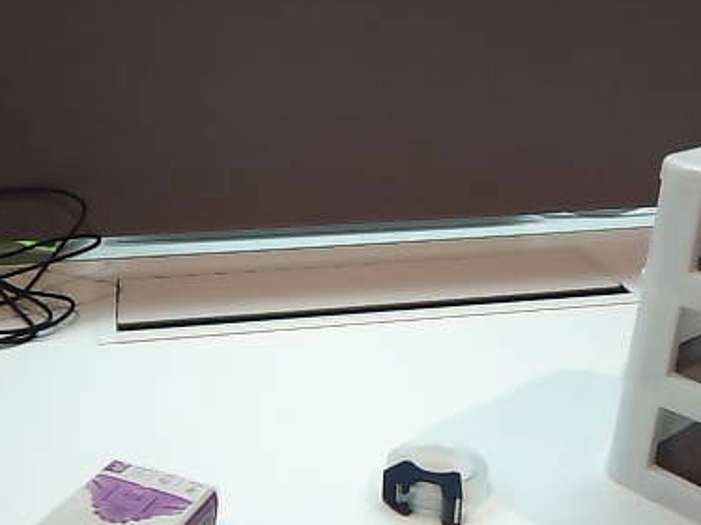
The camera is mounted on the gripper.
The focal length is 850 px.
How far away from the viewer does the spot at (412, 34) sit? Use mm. 654 mm.
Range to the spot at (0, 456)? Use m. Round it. 0.42 m.
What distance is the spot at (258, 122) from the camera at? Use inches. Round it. 26 in.
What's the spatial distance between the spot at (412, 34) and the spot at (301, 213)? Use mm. 162 mm.
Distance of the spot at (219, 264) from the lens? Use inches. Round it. 27 in.
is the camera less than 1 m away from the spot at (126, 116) Yes.
